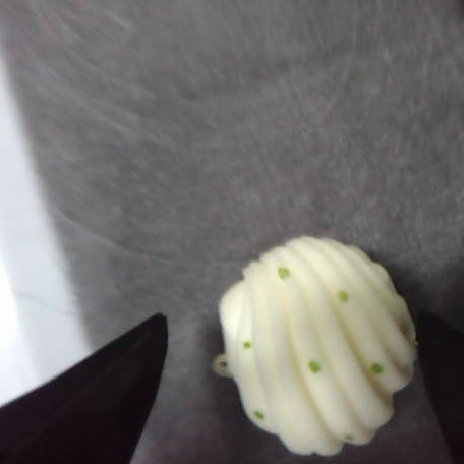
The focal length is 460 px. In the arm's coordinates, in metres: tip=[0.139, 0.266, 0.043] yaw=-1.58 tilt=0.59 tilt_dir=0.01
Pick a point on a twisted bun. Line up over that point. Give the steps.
Twisted bun: at (314, 357)
Going straight down, the gripper lands at: (295, 328)
Error right in the image ≈ 0.005 m
Error up in the image ≈ -0.006 m
Image right, in the arm's axes = (cos(yaw), sin(yaw)) = (cos(-1.58), sin(-1.58)) = (-0.009, -1.000)
Image up, in the arm's axes = (-sin(yaw), cos(yaw)) = (1.000, -0.009)
Move = error right × image right + error up × image up = 0.005 × (-0.009, -1.000) + (-0.006) × (1.000, -0.009) = (-0.006, -0.005) m
Goal = tip + move = (0.139, 0.266) + (-0.006, -0.005) = (0.133, 0.261) m
Distance to move = √((-0.006)² + (-0.005)²) = 0.008 m
Already lined up (within 0.02 m)? 0.008 < 0.02, so yes
